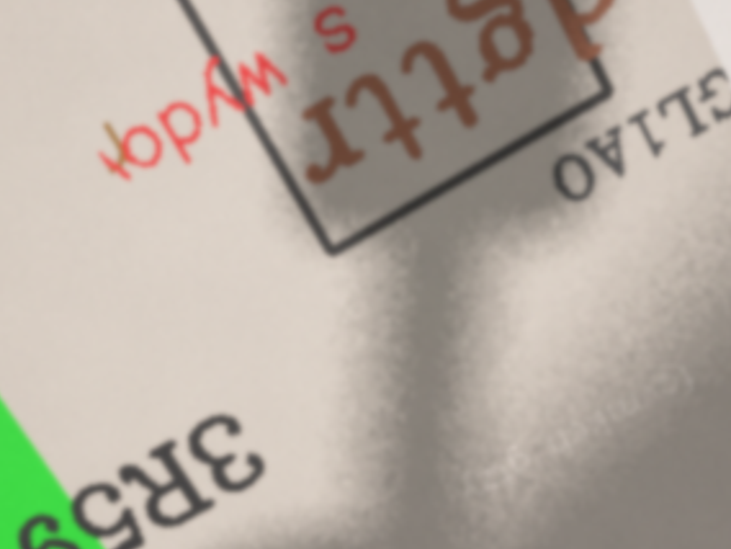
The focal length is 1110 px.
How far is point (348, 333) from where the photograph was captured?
147mm

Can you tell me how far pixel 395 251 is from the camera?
145mm

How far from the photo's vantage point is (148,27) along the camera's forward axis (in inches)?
5.55

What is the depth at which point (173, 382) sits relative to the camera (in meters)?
0.148

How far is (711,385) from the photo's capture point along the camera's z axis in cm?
14.8

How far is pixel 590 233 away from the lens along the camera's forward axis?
14.5 centimetres

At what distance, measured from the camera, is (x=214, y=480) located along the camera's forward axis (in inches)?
5.92

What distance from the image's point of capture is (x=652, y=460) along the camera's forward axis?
14.9 centimetres

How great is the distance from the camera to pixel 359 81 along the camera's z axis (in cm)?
14.2
